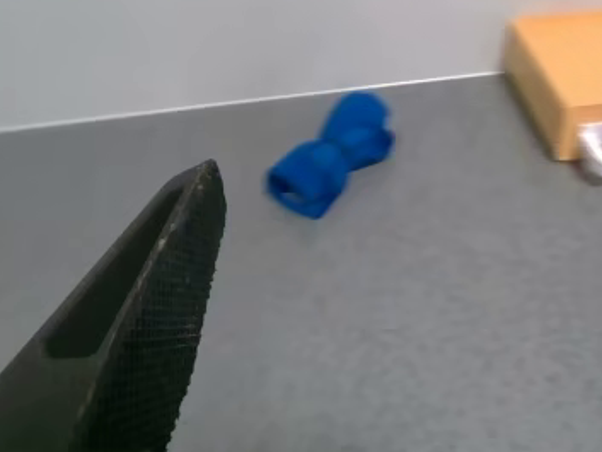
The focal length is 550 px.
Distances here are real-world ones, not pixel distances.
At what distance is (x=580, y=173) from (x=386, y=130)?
0.739 feet

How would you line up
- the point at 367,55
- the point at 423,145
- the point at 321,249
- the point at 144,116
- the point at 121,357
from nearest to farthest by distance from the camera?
the point at 121,357, the point at 321,249, the point at 423,145, the point at 367,55, the point at 144,116

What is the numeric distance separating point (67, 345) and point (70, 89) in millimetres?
746

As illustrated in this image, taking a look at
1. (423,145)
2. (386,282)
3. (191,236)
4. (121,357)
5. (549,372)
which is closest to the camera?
(121,357)

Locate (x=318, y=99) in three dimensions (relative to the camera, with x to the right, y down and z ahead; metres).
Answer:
(0.025, -0.172, 0.747)

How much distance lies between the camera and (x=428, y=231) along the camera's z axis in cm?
55.2

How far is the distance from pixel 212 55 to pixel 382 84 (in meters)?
0.228

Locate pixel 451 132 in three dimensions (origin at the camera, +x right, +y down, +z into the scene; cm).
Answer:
(18.6, -11.6, 65.9)

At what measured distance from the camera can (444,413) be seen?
16.51 inches

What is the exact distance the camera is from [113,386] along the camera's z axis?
77 mm

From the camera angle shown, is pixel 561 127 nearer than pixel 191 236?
No

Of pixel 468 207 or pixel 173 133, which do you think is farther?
pixel 173 133

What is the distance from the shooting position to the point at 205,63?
0.730 meters

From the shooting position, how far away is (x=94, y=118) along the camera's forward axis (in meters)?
0.782

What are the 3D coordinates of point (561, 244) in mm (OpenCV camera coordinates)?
(256, 19, 512)

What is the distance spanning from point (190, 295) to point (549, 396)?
15.56 inches

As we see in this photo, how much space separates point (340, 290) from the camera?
51.8 cm

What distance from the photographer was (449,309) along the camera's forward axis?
1.583 ft

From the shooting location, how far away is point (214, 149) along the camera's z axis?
70.1cm

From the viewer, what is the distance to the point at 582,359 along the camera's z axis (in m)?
0.428

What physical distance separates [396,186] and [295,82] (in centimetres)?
23.6

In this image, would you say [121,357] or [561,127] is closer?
[121,357]

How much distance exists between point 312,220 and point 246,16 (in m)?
0.284
